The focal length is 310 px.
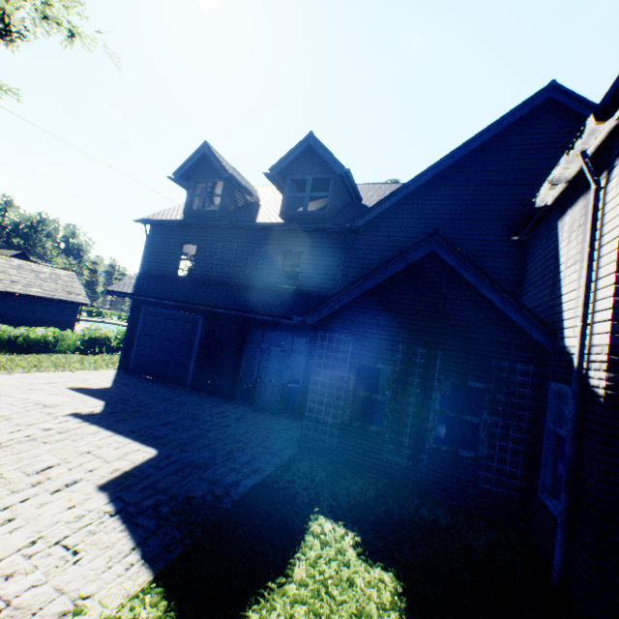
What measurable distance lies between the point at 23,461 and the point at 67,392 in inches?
174

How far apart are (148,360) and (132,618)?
1157 cm

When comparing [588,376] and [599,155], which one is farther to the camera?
[599,155]

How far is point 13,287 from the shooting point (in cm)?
1959

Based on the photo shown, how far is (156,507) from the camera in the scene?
4.91 metres

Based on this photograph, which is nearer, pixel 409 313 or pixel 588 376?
pixel 588 376

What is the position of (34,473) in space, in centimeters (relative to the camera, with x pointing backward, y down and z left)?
(-533, 282, 474)

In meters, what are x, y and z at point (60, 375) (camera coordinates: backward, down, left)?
(-11.16, 2.39, 8.98)

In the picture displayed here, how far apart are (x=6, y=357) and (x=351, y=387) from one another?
17.7 metres

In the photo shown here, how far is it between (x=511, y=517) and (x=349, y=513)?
3483 mm

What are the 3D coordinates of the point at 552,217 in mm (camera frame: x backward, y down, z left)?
(-7012, -2093, -5511)

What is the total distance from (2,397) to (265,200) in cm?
1207

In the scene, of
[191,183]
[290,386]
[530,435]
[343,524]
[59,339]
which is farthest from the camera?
[59,339]

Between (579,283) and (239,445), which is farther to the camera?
(239,445)

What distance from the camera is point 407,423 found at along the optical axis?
23.6 ft

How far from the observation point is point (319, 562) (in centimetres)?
423

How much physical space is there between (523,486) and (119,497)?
297 inches

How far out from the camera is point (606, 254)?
449 cm

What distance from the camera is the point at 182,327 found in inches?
518

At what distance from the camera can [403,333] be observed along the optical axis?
24.6ft

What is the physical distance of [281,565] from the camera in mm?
4164

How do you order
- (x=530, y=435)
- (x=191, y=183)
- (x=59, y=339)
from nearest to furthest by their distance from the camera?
1. (x=530, y=435)
2. (x=191, y=183)
3. (x=59, y=339)

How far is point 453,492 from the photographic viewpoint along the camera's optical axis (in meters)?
6.68
